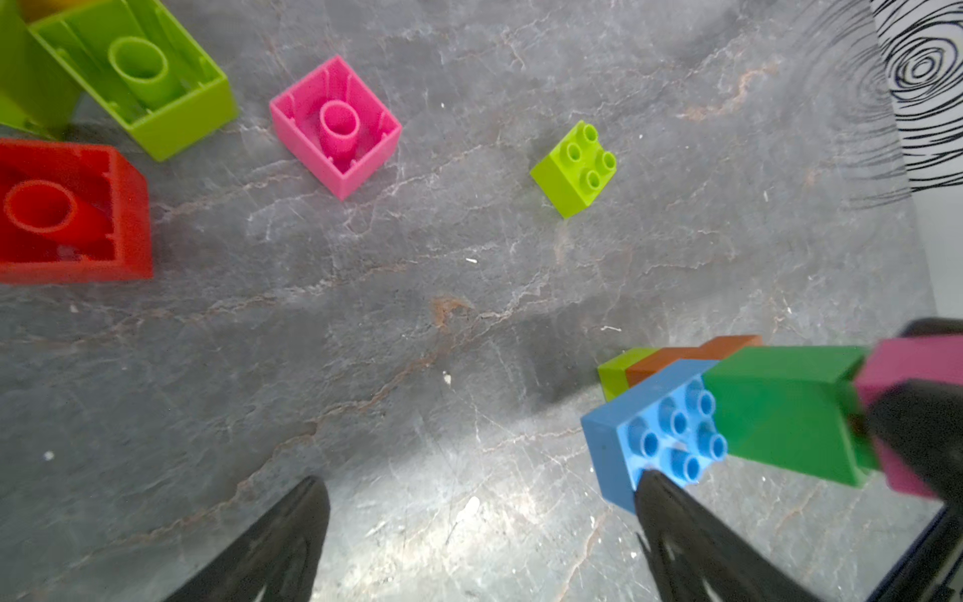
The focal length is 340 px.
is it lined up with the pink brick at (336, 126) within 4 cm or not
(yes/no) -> No
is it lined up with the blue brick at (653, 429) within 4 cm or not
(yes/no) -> No
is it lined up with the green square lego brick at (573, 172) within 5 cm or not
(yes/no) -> No
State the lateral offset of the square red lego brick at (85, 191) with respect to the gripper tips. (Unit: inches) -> 4.5 in to the left
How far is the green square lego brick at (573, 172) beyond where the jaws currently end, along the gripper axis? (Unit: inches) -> 4.6 in
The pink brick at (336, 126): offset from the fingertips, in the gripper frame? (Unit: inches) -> 2.1 in to the left, 3.4 in up, 3.1 in forward
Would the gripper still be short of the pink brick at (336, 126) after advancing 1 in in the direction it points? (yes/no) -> Yes
